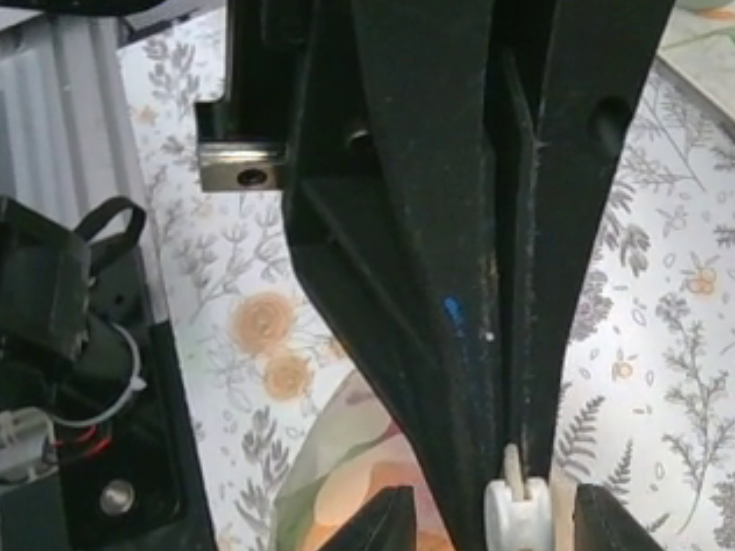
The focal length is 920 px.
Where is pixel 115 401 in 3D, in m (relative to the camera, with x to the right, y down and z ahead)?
(-0.142, 0.073, 0.540)

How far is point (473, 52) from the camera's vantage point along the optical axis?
137 mm

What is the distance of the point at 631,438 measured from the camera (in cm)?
45.7

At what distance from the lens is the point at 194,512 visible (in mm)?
517

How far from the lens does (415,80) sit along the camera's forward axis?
13.8 cm

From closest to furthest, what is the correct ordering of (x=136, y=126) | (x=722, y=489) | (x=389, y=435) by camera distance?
(x=389, y=435) → (x=722, y=489) → (x=136, y=126)

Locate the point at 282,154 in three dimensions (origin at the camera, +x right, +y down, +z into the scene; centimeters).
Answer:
(-1.6, -2.4, 19.3)

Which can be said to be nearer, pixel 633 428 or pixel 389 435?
pixel 389 435

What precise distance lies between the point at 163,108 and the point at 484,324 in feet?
1.812

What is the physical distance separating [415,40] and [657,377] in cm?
37.5

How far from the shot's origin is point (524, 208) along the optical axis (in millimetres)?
148

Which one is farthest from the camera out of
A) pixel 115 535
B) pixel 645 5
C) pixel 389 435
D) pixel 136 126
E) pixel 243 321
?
pixel 136 126

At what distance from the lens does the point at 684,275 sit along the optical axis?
1.610ft

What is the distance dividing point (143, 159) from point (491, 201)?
532 millimetres

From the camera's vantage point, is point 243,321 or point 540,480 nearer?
point 540,480

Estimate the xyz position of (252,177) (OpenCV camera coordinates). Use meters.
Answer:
(-0.023, -0.019, 0.197)

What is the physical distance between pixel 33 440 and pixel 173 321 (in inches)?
4.18

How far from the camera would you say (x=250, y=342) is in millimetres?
557

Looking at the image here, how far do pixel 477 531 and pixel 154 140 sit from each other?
53.8cm

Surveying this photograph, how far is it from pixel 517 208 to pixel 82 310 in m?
0.373

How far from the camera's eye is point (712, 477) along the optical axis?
435 mm

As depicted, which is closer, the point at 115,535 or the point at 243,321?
the point at 115,535

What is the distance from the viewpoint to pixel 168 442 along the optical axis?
536mm
